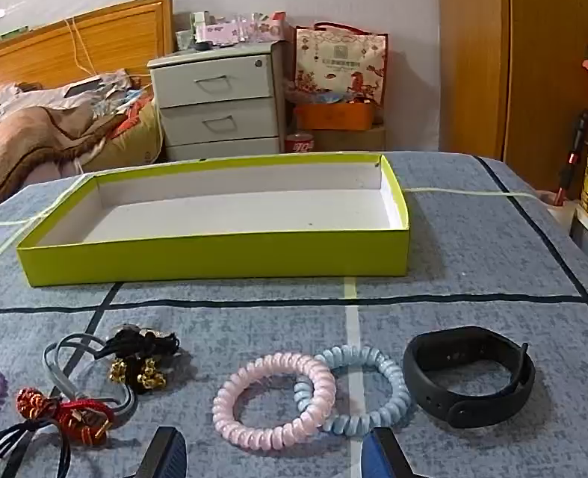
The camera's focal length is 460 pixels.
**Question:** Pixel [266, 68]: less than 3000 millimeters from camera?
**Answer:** Yes.

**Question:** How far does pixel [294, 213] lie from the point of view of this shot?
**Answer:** ~371 millimeters.

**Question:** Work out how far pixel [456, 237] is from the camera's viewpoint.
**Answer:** ~326 millimeters.

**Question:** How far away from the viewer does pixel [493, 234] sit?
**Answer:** ~328 millimeters.

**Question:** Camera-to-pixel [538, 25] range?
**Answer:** ~894 millimeters.

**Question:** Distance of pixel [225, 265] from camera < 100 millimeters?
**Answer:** No.

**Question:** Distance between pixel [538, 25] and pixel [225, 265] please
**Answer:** ~1019 millimeters.

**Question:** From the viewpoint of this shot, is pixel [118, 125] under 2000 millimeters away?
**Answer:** Yes.

